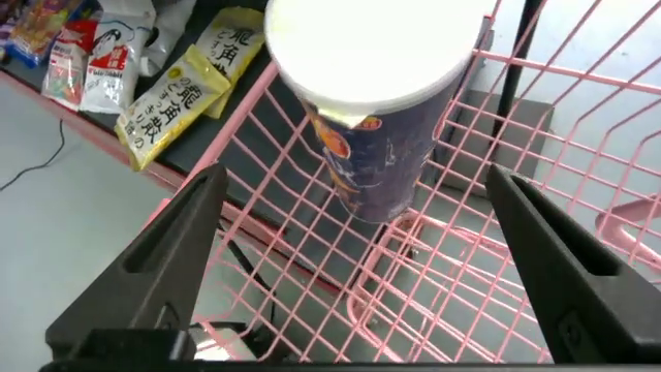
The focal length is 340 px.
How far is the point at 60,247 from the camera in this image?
1269 mm

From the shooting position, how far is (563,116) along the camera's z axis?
882mm

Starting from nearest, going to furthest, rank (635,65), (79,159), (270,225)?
(270,225) < (635,65) < (79,159)

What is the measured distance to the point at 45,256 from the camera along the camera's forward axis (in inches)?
50.38

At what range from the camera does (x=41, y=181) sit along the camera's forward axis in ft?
4.61

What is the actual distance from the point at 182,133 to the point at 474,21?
0.51 metres

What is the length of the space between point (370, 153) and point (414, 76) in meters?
0.04

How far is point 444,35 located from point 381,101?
0.03m

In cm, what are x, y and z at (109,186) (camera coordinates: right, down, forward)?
(-81.0, -0.8, 126.9)

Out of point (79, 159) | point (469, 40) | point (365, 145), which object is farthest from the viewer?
point (79, 159)

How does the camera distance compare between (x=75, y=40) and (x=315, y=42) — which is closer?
(x=315, y=42)

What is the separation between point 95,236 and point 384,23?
142.2 centimetres

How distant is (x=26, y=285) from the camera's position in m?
1.27

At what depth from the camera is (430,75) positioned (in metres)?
0.10

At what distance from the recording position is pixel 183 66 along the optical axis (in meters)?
0.56

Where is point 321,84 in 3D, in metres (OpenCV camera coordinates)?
(-0.002, -0.032, 0.105)

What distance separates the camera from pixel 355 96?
10.1 centimetres

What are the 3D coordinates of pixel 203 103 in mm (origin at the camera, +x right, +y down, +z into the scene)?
(-185, -127, 511)

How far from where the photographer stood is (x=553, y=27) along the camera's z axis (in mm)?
988

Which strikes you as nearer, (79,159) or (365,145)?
(365,145)

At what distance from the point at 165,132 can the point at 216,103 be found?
0.09 m

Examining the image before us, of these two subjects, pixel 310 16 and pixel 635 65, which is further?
pixel 635 65

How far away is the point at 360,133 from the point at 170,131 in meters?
0.46
